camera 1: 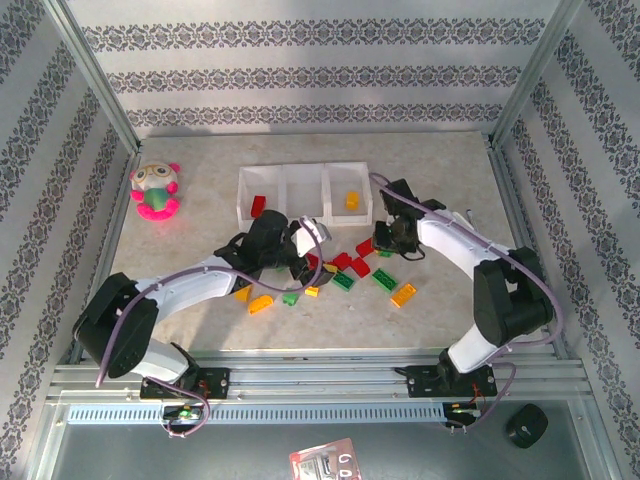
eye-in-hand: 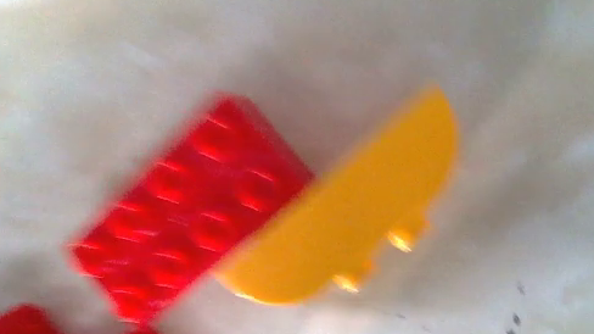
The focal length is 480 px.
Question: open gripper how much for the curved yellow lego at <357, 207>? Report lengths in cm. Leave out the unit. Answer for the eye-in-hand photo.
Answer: 1.9

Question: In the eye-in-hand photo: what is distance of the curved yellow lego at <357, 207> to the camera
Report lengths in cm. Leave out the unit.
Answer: 10.2

